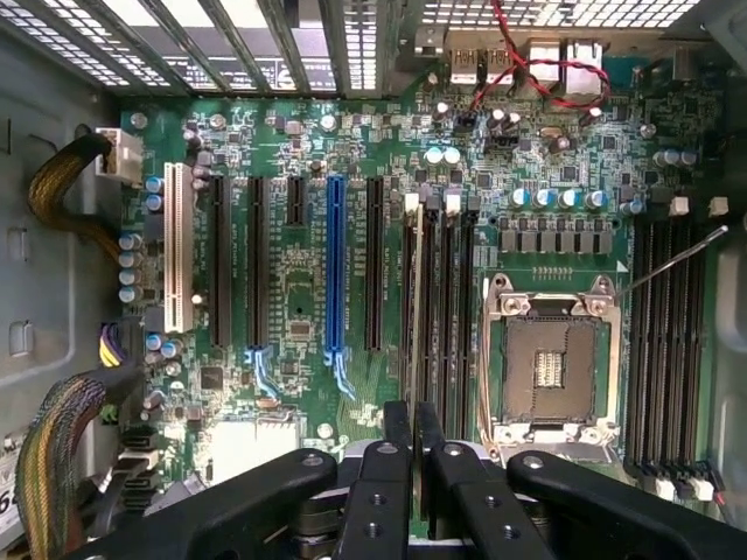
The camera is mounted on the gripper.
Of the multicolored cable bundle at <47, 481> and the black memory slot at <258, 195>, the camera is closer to the multicolored cable bundle.
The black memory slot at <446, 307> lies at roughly 24.2 cm from the camera.
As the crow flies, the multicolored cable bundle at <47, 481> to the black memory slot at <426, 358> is 17.0 cm.
